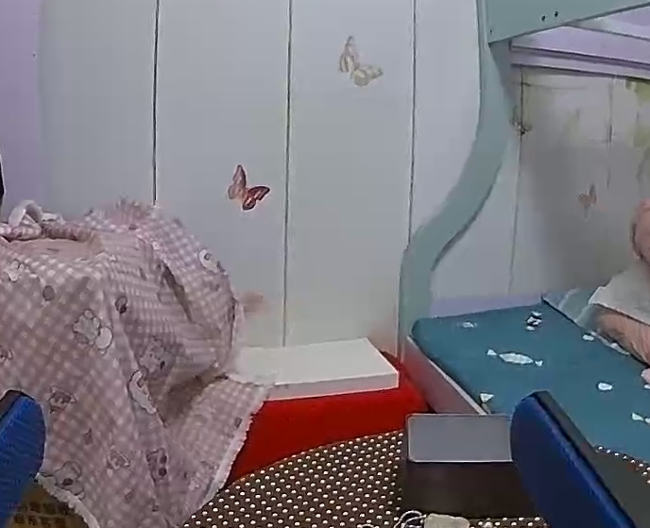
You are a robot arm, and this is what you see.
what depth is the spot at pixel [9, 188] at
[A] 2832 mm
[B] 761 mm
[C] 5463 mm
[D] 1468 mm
D
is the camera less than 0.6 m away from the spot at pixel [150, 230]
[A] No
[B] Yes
A
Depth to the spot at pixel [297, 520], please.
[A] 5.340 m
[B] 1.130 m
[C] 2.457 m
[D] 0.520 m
D
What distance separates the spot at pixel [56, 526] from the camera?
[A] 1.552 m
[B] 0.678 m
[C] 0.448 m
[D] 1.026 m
D
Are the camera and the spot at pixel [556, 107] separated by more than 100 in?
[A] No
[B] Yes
A
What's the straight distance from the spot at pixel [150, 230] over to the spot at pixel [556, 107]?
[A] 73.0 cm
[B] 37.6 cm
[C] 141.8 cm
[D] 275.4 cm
C
